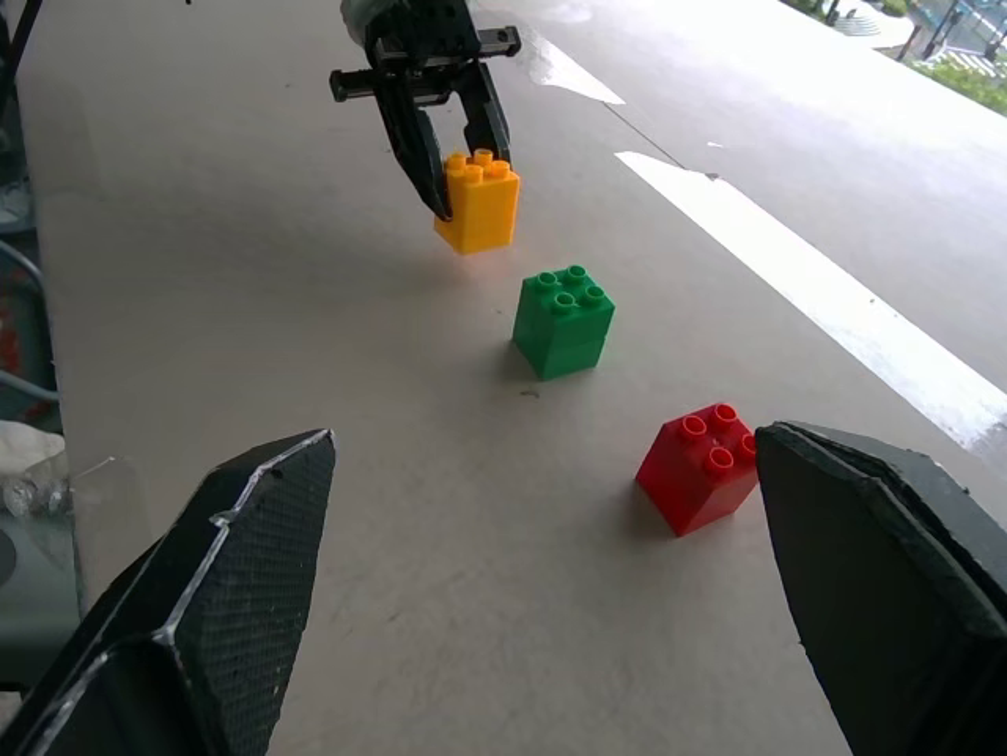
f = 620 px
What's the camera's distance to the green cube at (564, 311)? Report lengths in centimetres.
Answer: 25.9 centimetres
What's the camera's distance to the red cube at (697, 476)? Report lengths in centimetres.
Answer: 21.7 centimetres
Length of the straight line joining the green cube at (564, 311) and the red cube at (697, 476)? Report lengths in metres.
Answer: 0.087 metres
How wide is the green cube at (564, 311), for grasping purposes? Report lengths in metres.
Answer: 0.048 metres
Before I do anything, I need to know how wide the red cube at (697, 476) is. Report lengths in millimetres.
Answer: 45 millimetres
